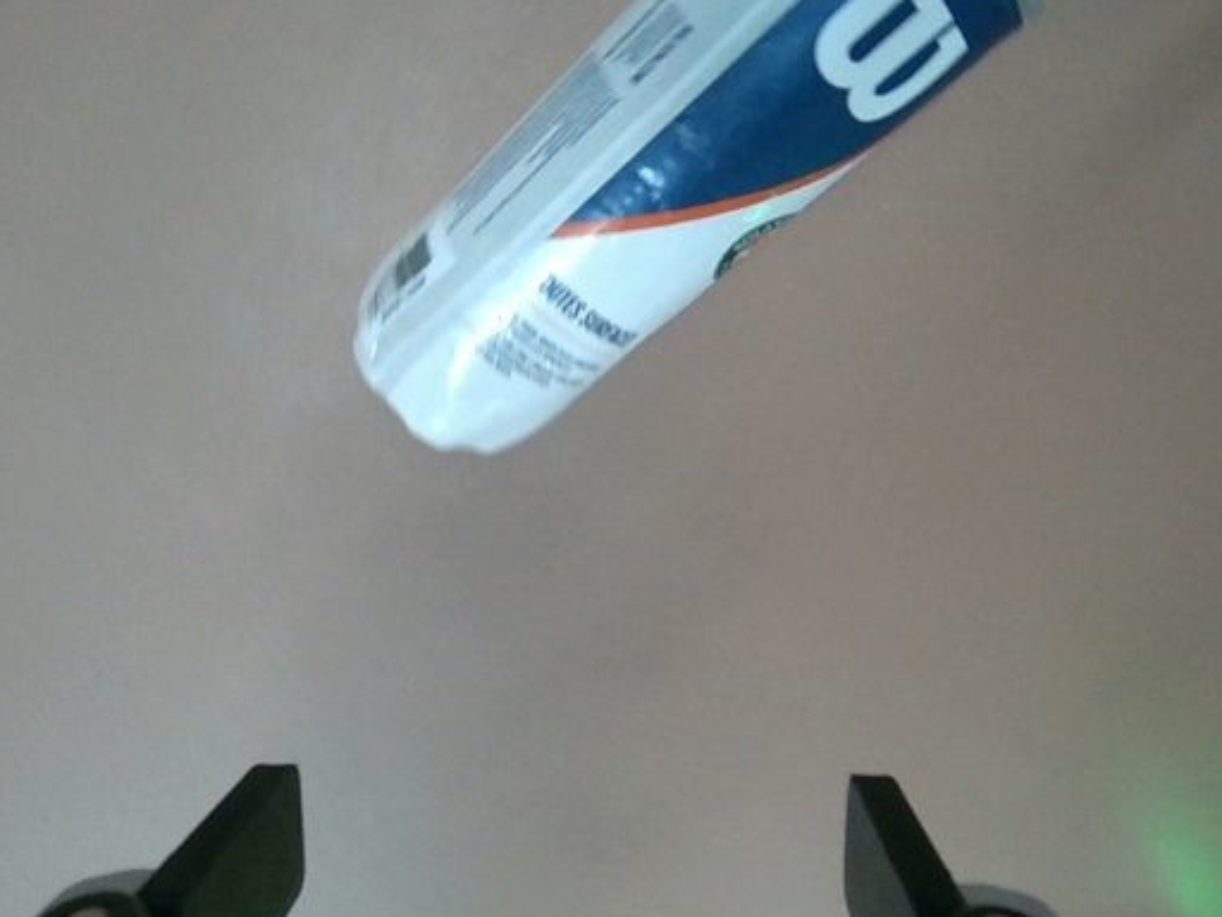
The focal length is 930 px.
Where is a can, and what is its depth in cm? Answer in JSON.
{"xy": [807, 25], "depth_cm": 21.8}
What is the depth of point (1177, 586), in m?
0.38
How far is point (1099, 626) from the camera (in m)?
0.39
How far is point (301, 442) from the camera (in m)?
0.38
